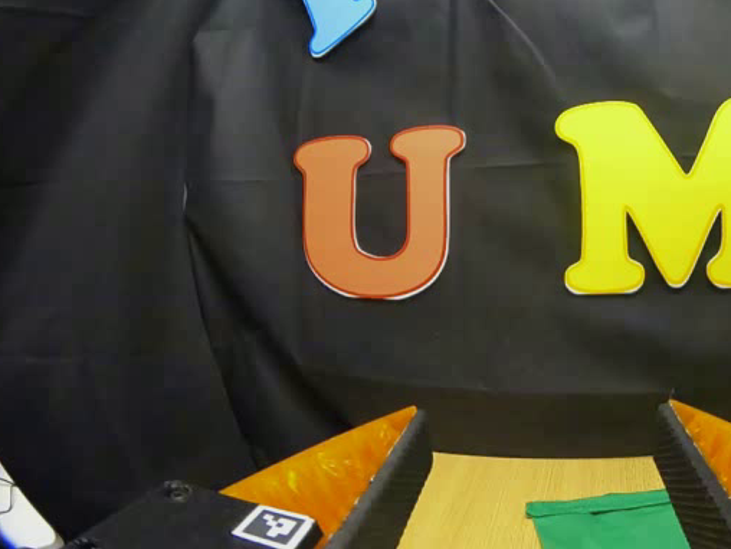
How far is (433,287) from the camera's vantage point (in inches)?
13.52

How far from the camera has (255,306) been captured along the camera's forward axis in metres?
0.442

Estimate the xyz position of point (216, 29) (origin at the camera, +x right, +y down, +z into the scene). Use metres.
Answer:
(-0.188, -0.272, 0.415)

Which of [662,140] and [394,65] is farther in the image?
[394,65]

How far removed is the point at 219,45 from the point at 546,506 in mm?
549

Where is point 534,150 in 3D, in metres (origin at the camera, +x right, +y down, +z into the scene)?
(0.112, -0.096, 0.287)

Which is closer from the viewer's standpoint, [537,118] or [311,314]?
[537,118]

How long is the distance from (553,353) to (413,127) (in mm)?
218

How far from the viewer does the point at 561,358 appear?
1.019 ft

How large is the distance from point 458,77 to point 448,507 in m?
0.374

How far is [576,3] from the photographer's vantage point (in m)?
0.241

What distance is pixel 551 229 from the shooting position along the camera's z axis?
0.956 ft

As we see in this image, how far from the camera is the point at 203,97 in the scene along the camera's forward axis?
0.430 meters

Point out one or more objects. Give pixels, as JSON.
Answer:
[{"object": "black cloth wall", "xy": [111, 172]}]

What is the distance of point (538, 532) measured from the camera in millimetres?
262

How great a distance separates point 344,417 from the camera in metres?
0.427

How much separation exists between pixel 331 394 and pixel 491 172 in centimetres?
26.9

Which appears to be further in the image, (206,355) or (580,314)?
(206,355)
